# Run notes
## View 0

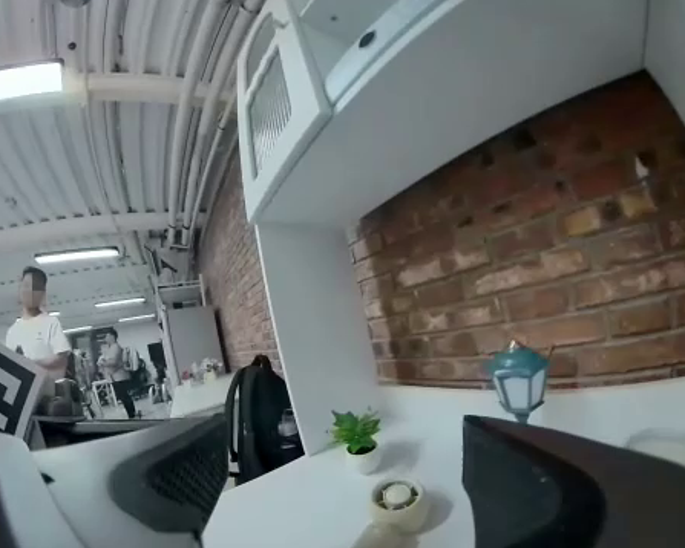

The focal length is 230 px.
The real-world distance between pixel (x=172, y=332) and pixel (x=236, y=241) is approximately 1.31 metres.
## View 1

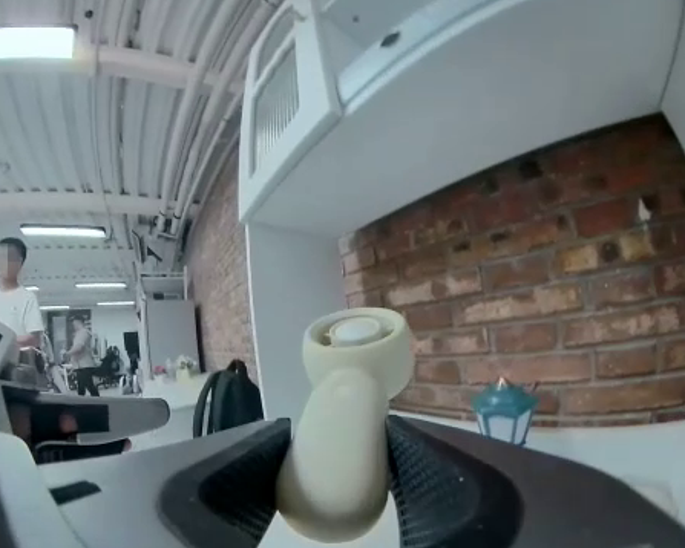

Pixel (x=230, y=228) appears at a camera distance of 1.57 metres.
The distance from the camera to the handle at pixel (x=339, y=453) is 0.07 metres.
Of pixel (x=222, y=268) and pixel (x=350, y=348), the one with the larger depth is pixel (x=222, y=268).
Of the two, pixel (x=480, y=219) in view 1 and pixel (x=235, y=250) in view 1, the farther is pixel (x=235, y=250) in view 1.
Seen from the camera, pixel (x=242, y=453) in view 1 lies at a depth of 0.06 metres.
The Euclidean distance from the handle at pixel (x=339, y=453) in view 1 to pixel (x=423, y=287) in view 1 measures 0.47 metres.
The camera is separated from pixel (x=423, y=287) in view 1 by 0.51 metres.
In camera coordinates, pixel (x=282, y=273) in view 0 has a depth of 0.49 metres.
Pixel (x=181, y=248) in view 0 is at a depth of 3.18 metres.
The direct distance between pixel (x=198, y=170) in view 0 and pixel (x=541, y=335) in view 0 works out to 2.40 metres.
